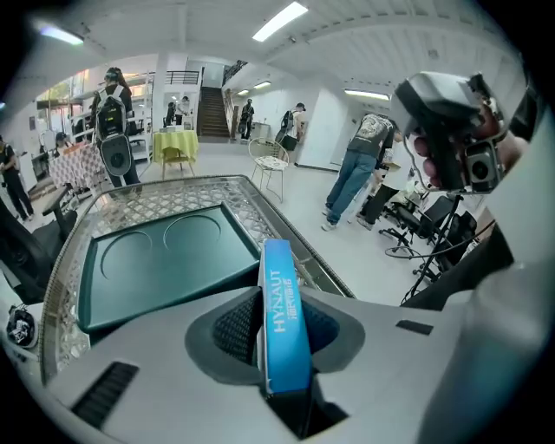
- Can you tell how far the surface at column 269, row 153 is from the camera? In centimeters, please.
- 375.2 cm.
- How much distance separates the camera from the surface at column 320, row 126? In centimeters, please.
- 314.2 cm.
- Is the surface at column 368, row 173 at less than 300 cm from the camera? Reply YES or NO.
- YES.
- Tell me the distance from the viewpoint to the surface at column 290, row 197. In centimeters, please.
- 198.2 cm.
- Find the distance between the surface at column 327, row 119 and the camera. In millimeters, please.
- 3080 mm.
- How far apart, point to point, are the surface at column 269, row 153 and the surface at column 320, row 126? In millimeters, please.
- 1724 mm.
